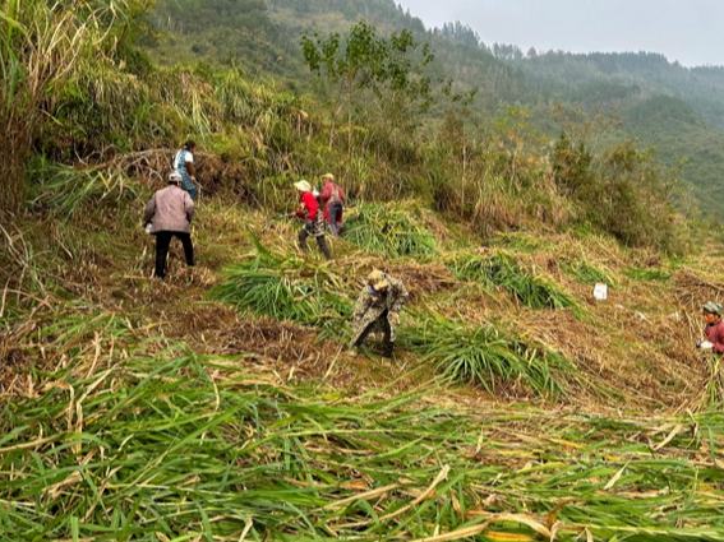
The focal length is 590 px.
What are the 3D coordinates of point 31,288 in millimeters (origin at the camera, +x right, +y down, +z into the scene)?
(-2120, 114, 3859)

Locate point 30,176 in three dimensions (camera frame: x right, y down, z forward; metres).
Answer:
(-3.85, -1.10, 6.98)

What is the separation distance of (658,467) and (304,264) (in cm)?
405

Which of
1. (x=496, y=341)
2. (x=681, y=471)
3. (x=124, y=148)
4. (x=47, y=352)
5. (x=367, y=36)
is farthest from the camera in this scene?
(x=367, y=36)

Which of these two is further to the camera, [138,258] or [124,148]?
[124,148]

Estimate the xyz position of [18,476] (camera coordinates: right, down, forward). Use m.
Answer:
(-1.19, 0.71, 2.09)

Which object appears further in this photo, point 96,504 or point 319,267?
point 319,267

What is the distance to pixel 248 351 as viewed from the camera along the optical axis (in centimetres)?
407

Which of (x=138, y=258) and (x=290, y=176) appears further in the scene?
(x=290, y=176)

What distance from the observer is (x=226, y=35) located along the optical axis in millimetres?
36857

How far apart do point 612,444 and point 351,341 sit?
2379mm

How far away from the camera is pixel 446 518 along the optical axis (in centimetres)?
196

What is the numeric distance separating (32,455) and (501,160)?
12327 millimetres

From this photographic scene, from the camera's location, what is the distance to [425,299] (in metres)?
6.19

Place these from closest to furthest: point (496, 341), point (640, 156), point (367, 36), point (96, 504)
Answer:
1. point (96, 504)
2. point (496, 341)
3. point (367, 36)
4. point (640, 156)

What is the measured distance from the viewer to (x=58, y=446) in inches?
87.2

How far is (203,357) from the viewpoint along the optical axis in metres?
3.03

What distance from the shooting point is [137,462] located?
2.14m

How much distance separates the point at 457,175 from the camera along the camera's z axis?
1226 centimetres

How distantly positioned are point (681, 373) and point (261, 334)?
3878 mm

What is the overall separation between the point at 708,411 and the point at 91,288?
430 cm

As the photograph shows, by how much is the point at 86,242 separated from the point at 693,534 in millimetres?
5764

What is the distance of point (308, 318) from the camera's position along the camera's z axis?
5075mm
